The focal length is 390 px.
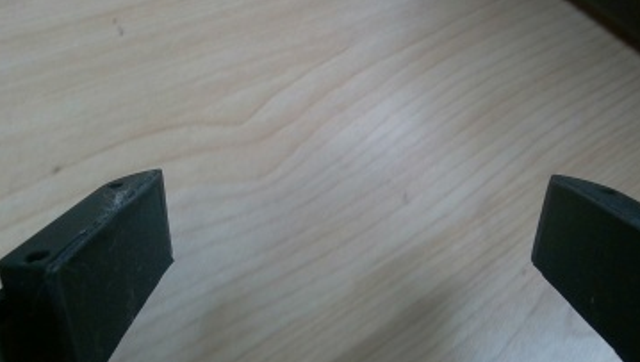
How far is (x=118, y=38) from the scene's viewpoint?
0.167 meters

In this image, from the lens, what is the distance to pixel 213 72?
0.523ft

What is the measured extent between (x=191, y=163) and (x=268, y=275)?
0.050 metres

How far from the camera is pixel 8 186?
13.1 cm

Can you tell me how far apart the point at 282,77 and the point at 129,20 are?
0.078 m

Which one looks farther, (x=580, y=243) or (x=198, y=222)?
(x=198, y=222)

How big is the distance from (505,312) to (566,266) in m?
0.041

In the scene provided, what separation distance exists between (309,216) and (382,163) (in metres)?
0.034

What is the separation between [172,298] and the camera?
0.381ft

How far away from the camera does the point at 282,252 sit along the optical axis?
12.5 centimetres

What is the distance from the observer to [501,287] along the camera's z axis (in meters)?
0.122

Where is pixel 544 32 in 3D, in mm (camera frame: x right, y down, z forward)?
(105, -69, 179)

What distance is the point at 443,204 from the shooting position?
0.135 meters

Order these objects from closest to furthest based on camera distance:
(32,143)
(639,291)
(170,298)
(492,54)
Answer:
1. (639,291)
2. (170,298)
3. (32,143)
4. (492,54)

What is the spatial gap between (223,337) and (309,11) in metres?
0.143

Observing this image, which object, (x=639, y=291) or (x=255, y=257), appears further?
(x=255, y=257)

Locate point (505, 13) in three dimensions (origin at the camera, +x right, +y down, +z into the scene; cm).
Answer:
(8.9, -8.1, 18.5)

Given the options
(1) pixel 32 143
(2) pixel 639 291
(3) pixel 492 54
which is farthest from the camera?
(3) pixel 492 54

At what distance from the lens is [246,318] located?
11.5 centimetres

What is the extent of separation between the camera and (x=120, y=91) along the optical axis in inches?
6.00

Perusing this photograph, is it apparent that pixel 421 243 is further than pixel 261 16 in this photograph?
No

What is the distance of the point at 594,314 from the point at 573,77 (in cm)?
12.6

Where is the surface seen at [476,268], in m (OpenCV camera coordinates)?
(0.050, 0.028, 0.125)
